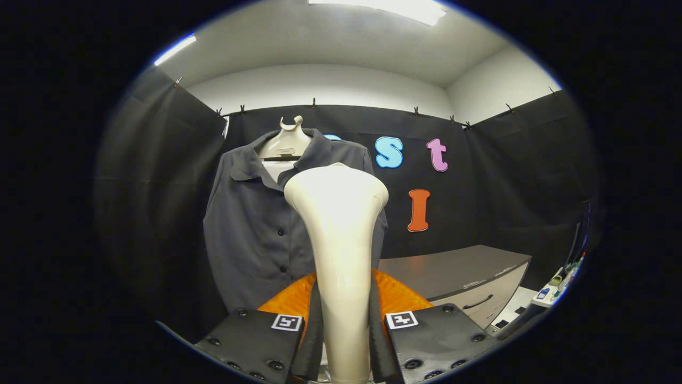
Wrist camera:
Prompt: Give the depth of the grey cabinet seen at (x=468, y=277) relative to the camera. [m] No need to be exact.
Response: 0.36 metres.

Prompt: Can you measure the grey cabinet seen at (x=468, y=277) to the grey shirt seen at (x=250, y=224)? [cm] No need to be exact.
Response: 60 centimetres.

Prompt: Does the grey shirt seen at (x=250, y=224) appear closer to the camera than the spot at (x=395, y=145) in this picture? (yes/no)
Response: Yes.

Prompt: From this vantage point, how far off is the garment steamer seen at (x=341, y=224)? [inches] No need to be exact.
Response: 5 inches.

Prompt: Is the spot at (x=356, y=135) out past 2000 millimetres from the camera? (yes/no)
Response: No.

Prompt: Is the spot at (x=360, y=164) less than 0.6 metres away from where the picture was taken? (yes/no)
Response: Yes.

